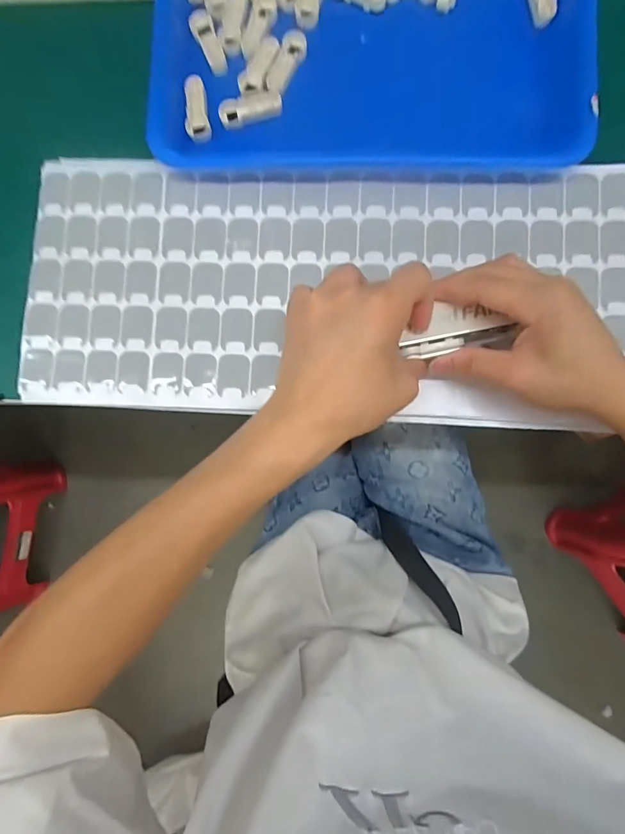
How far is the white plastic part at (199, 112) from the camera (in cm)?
33.7
